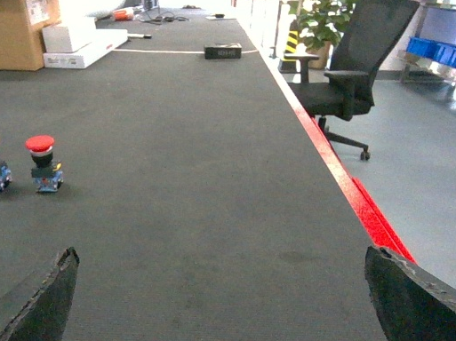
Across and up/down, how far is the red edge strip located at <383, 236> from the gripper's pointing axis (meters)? 0.237 m right, 0.219 m down
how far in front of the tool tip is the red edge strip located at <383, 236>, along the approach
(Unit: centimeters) 28.7 cm
